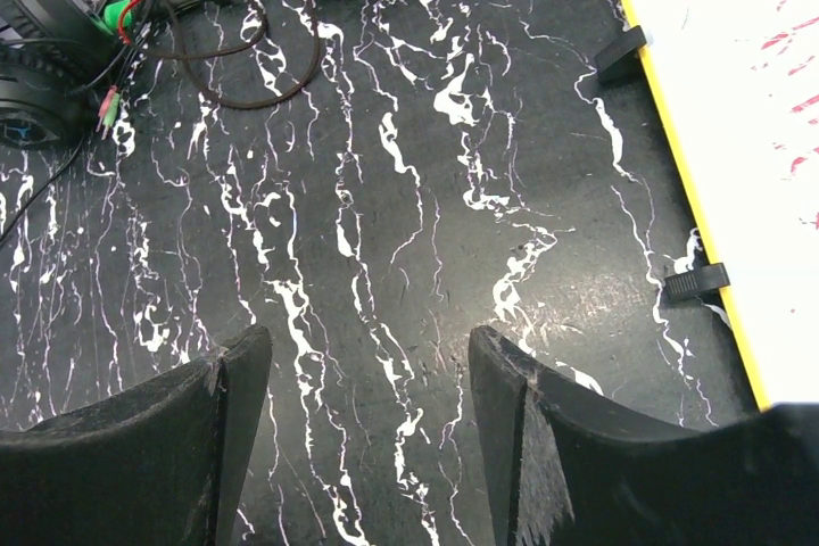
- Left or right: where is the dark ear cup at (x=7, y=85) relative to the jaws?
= left
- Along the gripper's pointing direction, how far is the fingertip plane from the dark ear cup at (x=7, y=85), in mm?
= 306
